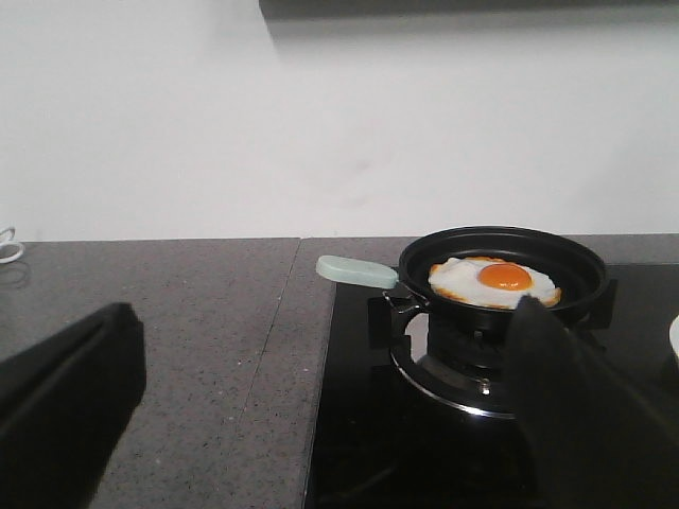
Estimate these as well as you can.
<question>More than 200 cm between the camera and the spot at [549, 113]?
A: No B: Yes</question>
<answer>A</answer>
<question>Compare the depth of the spot at [446, 338] and the spot at [88, 203]; which is closer to the camera?
A: the spot at [88, 203] B: the spot at [446, 338]</question>
<answer>B</answer>
<question>Measure the spot at [647, 484] to the spot at [446, 338], straight line.
A: 38 cm B: 19 cm C: 54 cm D: 27 cm</question>
<answer>A</answer>
<question>What's the depth of the spot at [194, 145] in this frame?
A: 49 cm B: 70 cm</question>
<answer>B</answer>
<question>Need depth of the spot at [440, 145] from the camera.
A: 143 cm B: 68 cm</question>
<answer>B</answer>
<question>depth from camera for the spot at [647, 484]
A: 4 cm B: 10 cm C: 7 cm D: 3 cm</question>
<answer>C</answer>
<question>Give the depth of the spot at [361, 405] relative to the camera.
A: 41 cm B: 380 cm C: 181 cm D: 87 cm</question>
<answer>A</answer>
